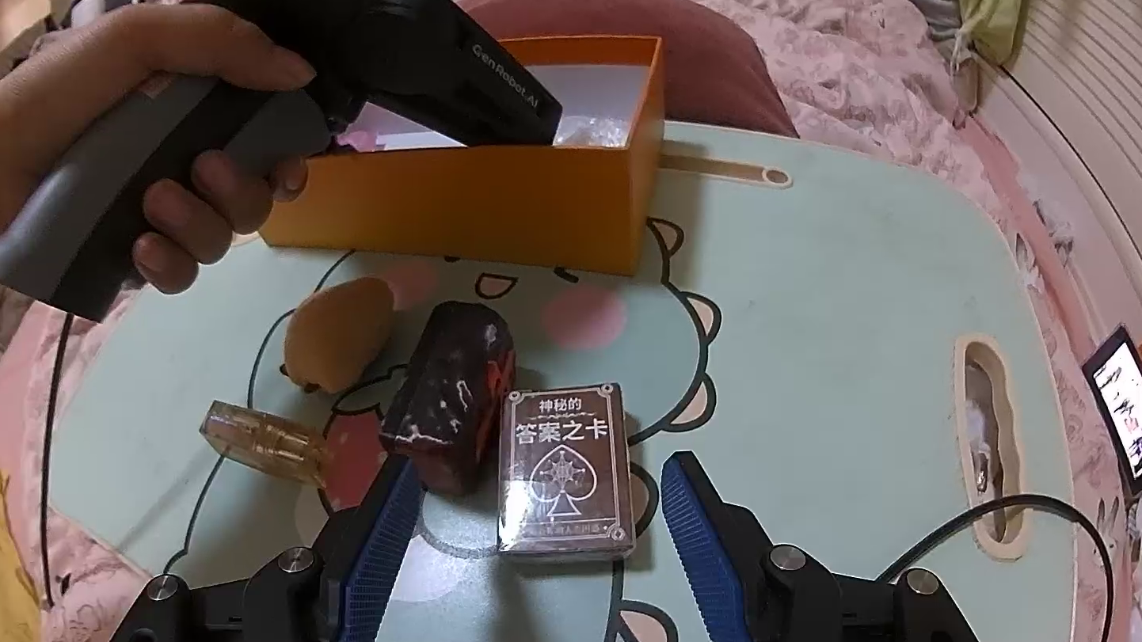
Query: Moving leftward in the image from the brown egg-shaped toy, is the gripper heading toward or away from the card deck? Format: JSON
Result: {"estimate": "away from"}
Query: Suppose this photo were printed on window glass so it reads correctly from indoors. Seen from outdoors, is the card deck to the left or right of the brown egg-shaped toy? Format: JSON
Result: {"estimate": "left"}
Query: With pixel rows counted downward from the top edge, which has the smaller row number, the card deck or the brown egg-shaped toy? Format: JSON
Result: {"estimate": "the brown egg-shaped toy"}
